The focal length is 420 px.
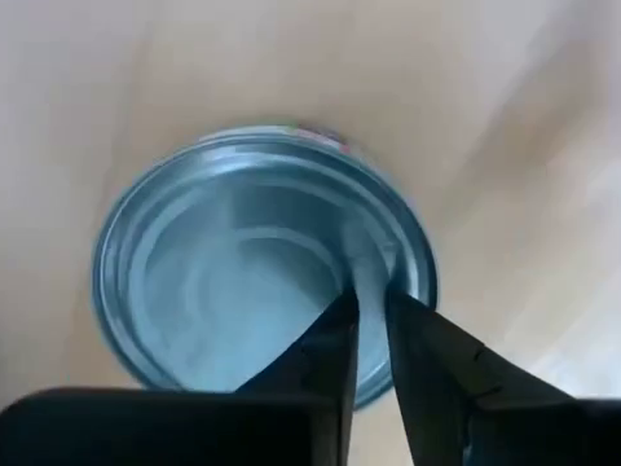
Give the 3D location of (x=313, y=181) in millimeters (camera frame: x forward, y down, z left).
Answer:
(112, -14, -1)

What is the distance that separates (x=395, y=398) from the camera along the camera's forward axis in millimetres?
155

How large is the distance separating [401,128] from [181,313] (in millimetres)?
84

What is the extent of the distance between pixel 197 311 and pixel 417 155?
3.12 inches

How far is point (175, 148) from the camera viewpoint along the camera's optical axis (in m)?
0.114

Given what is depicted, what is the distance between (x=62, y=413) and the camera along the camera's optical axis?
3.5 centimetres

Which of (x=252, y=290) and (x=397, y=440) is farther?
(x=397, y=440)

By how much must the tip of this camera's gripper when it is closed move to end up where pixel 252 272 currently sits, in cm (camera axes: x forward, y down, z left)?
(1.4, -0.9, 3.0)

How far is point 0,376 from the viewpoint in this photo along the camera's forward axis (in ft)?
0.491

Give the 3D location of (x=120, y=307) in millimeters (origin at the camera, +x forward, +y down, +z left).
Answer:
(129, 23, 58)

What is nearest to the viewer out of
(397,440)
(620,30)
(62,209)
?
(620,30)

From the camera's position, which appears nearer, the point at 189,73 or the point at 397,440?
the point at 189,73

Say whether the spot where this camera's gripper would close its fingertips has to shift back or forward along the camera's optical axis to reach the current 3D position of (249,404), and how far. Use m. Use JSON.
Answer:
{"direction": "back", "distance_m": 0.074}

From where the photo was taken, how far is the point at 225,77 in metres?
0.106

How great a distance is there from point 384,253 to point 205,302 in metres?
0.056

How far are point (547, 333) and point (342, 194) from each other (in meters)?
0.091

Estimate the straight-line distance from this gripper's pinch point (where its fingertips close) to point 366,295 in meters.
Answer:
0.014

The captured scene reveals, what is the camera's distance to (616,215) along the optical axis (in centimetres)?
12.2

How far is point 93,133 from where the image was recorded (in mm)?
113

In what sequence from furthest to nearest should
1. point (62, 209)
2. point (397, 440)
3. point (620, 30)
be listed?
point (397, 440)
point (62, 209)
point (620, 30)

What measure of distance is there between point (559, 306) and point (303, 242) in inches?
3.51

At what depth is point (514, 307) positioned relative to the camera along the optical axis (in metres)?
0.136

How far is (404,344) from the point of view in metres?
0.084

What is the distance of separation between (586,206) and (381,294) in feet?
0.217

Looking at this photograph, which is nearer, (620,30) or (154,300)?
(620,30)

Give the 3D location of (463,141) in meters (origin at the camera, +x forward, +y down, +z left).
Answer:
(0.113, -0.025, -0.042)

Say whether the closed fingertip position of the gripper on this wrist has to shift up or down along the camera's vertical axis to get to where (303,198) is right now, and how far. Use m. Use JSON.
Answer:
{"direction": "up", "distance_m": 0.030}
